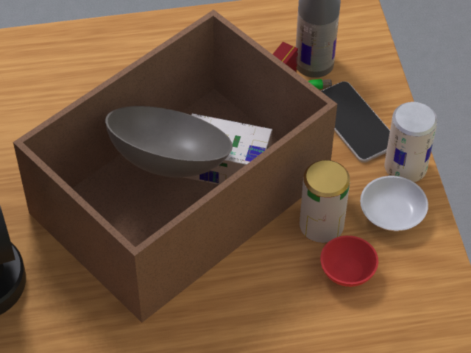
<question>What's the 3D distance the bowl located at x=394, y=203 to the point at x=183, y=248? Report lengths in feet.</question>
<answer>A straight line from the bowl located at x=394, y=203 to the point at x=183, y=248 would be 1.2 feet long.</answer>
<question>Estimate the camera's range to the can located at x=411, y=140. Report lengths in feet.</question>
<answer>The camera sees the can located at x=411, y=140 at a depth of 5.8 feet.</answer>
<question>I'd like the distance from the camera to the bowl located at x=394, y=203. Report lengths in feet.</question>
<answer>The camera sees the bowl located at x=394, y=203 at a depth of 6.0 feet.</answer>
<question>Depth to the point at x=197, y=0, please. Report lengths in feet.</question>
<answer>The camera is separated from the point at x=197, y=0 by 10.3 feet.</answer>
<question>Camera distance of the point at x=151, y=188? Report lengths in feet.</question>
<answer>From the lens, the point at x=151, y=188 is about 6.0 feet away.</answer>
<question>If I'm looking through this camera, how far away is the point at x=183, y=248? Report lengths in feet.</question>
<answer>The distance between the lens and the point at x=183, y=248 is 5.4 feet.</answer>
<question>What's the camera depth reading for the point at x=133, y=187? Report lengths in feet.</question>
<answer>From the viewpoint of this photo, the point at x=133, y=187 is 6.0 feet away.</answer>
